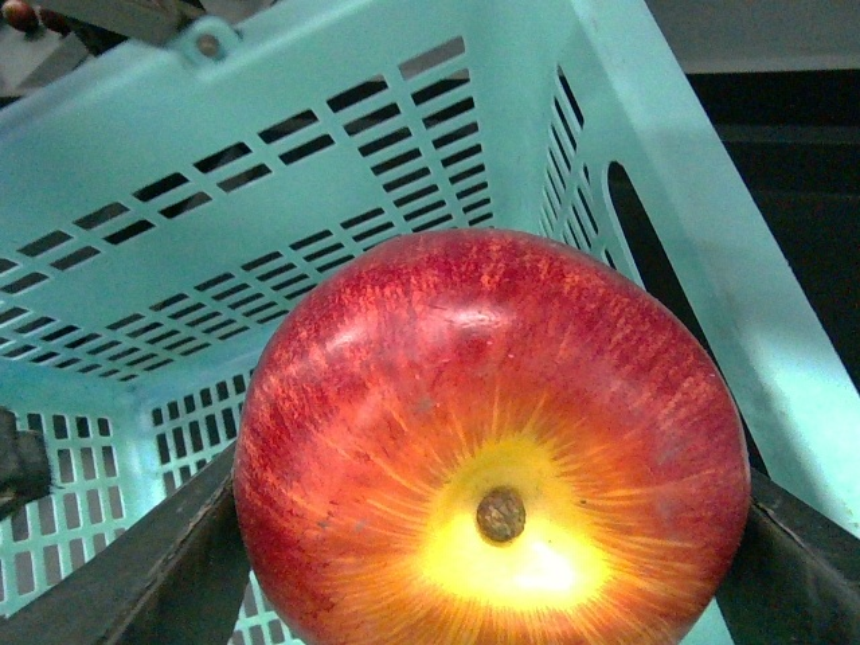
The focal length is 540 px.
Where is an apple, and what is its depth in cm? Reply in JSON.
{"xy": [491, 450], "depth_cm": 6.7}
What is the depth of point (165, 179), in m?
0.222
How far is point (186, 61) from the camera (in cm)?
17.6
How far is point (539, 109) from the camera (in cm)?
21.1
